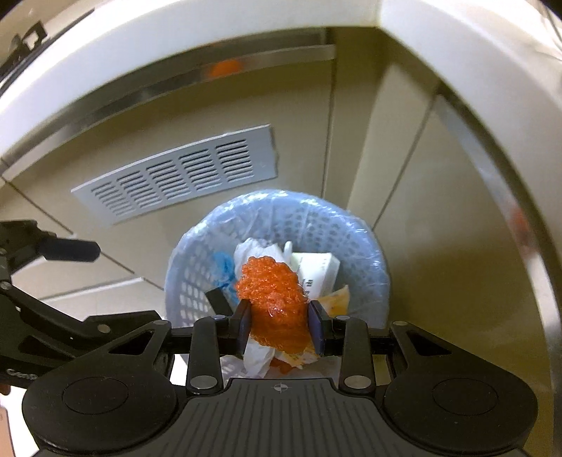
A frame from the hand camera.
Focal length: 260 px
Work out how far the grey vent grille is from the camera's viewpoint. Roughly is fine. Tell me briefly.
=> Estimated at 26cm.
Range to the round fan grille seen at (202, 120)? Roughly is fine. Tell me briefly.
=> I don't see the round fan grille anywhere in the frame.
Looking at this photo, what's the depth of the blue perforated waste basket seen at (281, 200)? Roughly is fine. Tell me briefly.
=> Close to 31cm.
